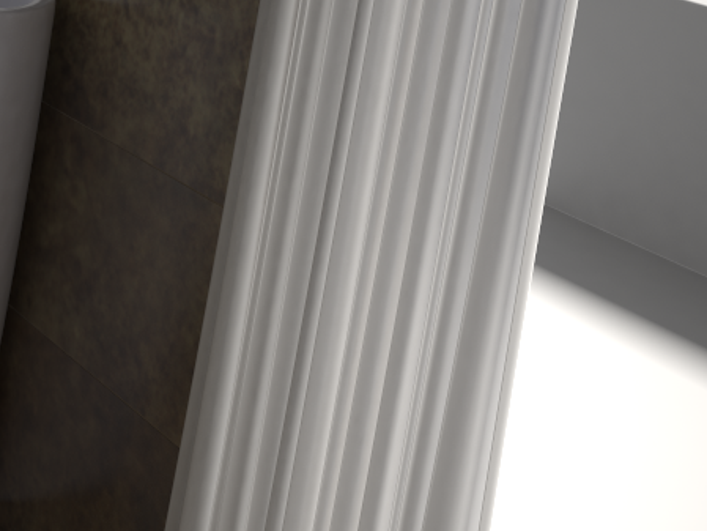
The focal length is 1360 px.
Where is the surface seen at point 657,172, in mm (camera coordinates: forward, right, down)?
(4452, 952, -295)

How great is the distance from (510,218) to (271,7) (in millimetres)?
432

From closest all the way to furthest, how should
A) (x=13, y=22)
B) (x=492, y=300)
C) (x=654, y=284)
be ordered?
(x=492, y=300), (x=13, y=22), (x=654, y=284)

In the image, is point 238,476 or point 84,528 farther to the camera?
point 84,528

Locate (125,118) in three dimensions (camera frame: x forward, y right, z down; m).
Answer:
(2.07, -0.34, -0.21)

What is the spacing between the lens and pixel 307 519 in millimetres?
1820

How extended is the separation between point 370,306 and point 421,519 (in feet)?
0.77

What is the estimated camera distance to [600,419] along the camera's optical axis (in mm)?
3336

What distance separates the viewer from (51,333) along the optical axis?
2.27 metres

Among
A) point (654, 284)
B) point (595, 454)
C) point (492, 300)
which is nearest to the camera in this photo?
point (492, 300)

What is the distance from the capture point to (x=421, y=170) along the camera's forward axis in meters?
1.62

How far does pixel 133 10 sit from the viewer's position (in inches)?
79.6

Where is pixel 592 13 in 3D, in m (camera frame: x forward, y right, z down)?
(4.52, 0.80, -0.81)

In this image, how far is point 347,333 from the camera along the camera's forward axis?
1757mm

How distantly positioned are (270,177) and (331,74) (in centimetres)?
19

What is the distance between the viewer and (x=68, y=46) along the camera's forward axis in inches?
85.0

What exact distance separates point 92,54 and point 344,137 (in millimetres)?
613

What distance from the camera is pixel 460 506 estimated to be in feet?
5.35

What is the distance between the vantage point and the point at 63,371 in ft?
7.41

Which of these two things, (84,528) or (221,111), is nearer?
(221,111)

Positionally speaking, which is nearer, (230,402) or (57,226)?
(230,402)

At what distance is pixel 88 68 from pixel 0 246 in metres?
0.30

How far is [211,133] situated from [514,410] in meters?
1.56
